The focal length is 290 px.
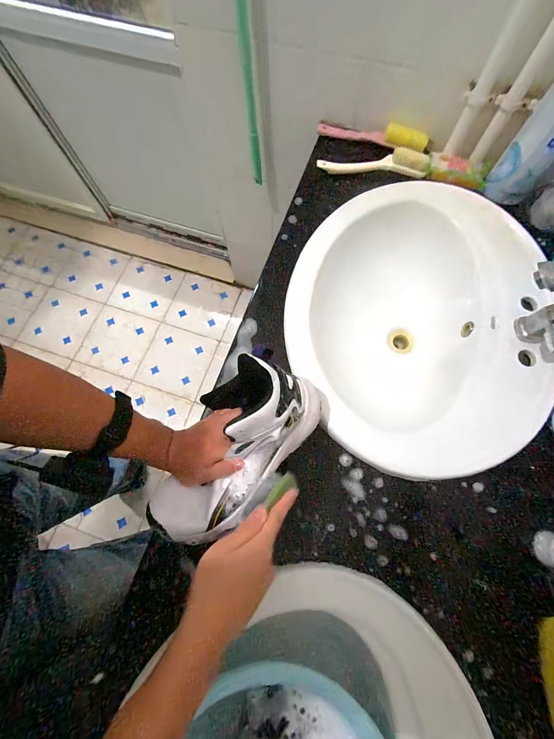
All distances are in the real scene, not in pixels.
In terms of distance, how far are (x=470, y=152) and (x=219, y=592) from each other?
32.42 inches

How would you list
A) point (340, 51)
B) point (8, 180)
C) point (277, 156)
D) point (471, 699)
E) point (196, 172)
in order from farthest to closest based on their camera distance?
point (8, 180), point (196, 172), point (277, 156), point (340, 51), point (471, 699)

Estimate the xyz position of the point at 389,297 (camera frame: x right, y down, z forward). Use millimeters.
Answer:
(244, -155, 618)

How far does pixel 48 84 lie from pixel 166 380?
1.097 meters

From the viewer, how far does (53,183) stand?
1398 mm

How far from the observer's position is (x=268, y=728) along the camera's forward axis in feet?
1.102

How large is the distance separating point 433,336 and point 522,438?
0.803 feet

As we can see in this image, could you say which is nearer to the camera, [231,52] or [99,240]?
[231,52]

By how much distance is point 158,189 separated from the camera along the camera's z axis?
1290 millimetres

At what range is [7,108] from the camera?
115.0 cm

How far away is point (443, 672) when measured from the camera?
0.341 meters

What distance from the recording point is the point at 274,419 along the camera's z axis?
338mm

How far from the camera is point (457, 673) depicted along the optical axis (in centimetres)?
33.9

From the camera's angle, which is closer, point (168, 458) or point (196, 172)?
point (168, 458)

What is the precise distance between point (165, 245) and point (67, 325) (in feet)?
2.021

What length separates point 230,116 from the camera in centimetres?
87.6

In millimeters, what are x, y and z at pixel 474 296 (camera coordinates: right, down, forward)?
(369, -137, 535)

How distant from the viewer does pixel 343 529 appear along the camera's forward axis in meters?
0.398

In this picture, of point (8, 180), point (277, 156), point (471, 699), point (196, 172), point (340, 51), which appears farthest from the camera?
point (8, 180)

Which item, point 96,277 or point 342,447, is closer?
point 342,447

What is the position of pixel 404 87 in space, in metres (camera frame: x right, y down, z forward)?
(0.289, -0.637, 0.646)

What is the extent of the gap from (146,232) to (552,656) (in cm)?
180.8

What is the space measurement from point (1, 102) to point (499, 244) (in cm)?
181.9
